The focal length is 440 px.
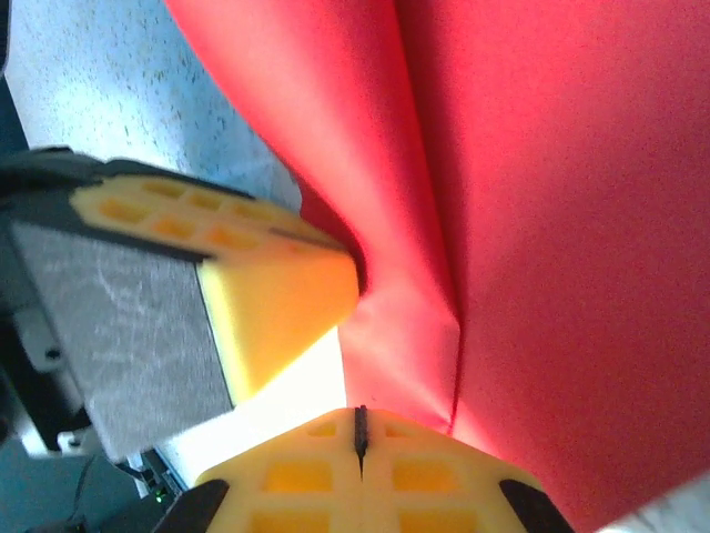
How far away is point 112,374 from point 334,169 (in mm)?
62

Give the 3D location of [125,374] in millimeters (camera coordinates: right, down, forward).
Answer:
(-47, 21, 88)

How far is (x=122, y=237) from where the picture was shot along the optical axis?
0.263 ft

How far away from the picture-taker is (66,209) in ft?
0.275

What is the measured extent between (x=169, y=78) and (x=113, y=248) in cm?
11.2

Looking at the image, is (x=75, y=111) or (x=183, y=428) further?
(x=75, y=111)

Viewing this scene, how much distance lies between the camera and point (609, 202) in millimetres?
63

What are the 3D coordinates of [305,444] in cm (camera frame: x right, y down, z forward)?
(-0.9, 2.9, 7.3)

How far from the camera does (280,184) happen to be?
0.126m

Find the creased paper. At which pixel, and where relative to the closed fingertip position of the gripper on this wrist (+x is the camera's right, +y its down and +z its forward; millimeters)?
(521, 222), offset (27, -43, -19)

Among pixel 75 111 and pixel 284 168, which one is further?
pixel 75 111

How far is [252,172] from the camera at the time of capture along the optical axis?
136mm

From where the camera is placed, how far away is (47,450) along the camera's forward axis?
0.332ft

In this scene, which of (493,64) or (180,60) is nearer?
(493,64)

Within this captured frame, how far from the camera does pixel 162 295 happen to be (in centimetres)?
8.1

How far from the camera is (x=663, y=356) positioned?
0.063m

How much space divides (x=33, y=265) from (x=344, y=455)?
6.4 centimetres

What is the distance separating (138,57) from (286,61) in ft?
0.440
